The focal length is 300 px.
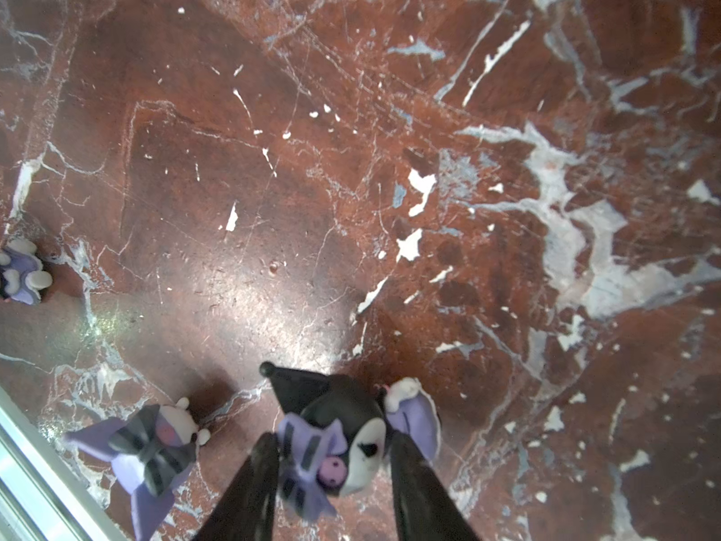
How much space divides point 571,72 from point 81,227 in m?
0.238

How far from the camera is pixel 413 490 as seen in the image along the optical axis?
2.83 inches

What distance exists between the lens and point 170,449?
0.116m

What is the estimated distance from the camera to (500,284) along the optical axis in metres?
0.124

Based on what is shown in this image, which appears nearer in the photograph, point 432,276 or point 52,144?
point 432,276

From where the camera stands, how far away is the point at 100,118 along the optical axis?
5.92 inches

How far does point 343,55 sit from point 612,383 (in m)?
0.158

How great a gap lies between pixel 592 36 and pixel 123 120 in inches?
8.12

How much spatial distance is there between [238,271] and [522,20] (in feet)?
0.483

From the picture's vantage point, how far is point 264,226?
139 millimetres

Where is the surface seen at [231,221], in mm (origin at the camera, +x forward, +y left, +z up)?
(141, 62, 22)

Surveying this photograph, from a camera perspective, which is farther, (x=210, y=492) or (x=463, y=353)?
(x=210, y=492)

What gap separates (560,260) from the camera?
4.74 inches

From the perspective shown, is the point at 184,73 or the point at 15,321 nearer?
the point at 184,73

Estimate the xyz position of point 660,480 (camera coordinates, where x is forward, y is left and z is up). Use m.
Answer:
(0.119, -0.106, -0.070)

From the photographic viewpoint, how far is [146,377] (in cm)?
15.4

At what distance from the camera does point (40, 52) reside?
0.508 feet

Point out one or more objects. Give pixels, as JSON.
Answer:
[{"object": "black-and-lilac figurine", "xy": [349, 422]}]
